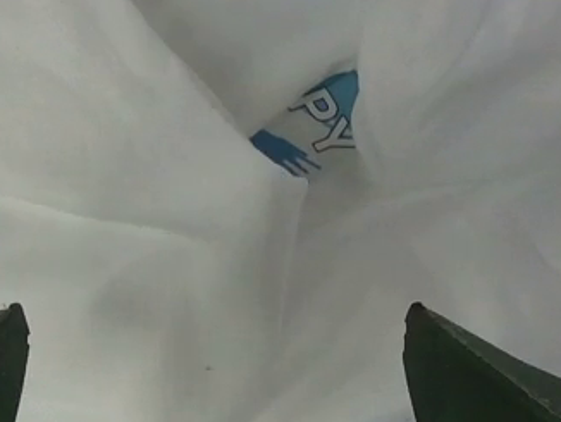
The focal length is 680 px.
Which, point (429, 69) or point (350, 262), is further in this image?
point (350, 262)

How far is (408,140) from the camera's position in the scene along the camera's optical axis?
19.3cm

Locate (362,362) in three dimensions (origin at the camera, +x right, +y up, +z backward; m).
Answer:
(0.025, -0.047, -0.211)

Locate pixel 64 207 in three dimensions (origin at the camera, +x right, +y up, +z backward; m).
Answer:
(-0.065, 0.001, -0.198)

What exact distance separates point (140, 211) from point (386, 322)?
0.268ft

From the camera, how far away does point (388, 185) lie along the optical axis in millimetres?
200

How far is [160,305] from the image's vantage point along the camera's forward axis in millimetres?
197

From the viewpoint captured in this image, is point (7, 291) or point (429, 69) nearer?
point (429, 69)

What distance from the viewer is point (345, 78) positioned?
19.7 centimetres

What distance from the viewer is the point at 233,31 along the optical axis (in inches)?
7.73

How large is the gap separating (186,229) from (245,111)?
0.039 meters

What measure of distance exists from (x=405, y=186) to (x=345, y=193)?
0.057 ft

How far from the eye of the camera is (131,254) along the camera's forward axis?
0.197 metres

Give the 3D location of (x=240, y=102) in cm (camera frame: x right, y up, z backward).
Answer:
(-1.2, 3.2, -19.8)

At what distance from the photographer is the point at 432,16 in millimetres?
183

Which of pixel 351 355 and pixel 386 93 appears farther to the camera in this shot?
pixel 351 355

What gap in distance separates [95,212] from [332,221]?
71mm

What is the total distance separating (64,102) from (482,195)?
0.400 ft

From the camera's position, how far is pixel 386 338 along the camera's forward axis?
209mm

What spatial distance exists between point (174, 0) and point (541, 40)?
103 mm

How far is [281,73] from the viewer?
0.647ft
